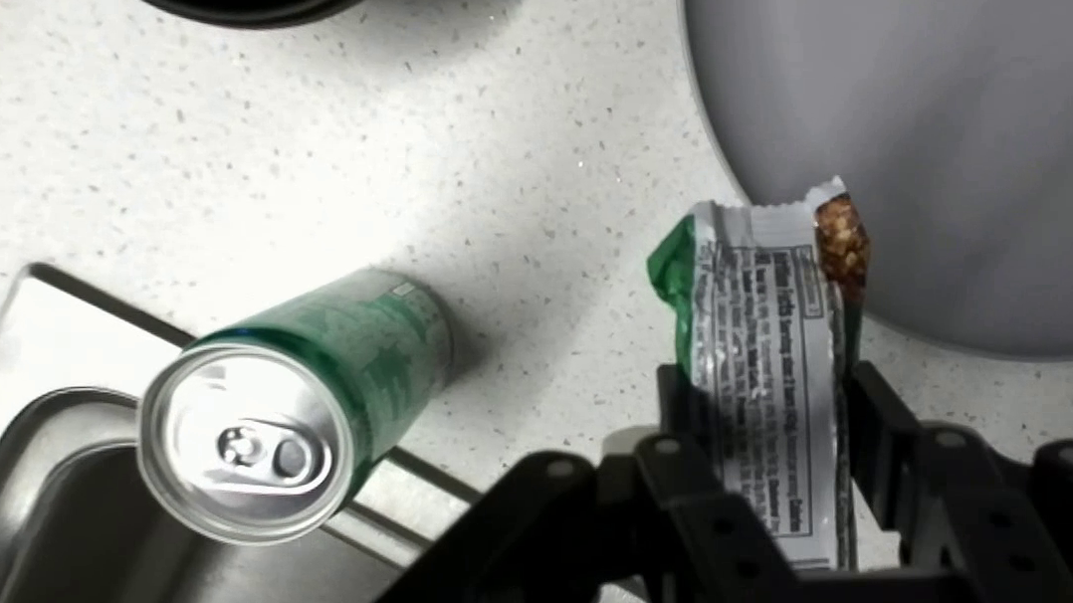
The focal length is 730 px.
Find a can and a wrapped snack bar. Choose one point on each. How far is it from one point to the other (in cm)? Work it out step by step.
Can: at (379, 349), depth ~ 20.8 cm
Wrapped snack bar: at (764, 311), depth ~ 15.6 cm
Gap across the image ~ 10.1 cm
Depth gap = 20.8 - 15.6 = 5.2 cm
Total distance = sqrt(gap across the image**2 + depth gap**2) = sqrt(10.1**2 + 5.2**2) = 11.4 cm
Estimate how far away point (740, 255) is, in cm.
16.2
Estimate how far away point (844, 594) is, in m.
0.091
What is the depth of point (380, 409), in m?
0.197
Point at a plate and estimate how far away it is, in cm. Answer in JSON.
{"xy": [987, 182], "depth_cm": 25.9}
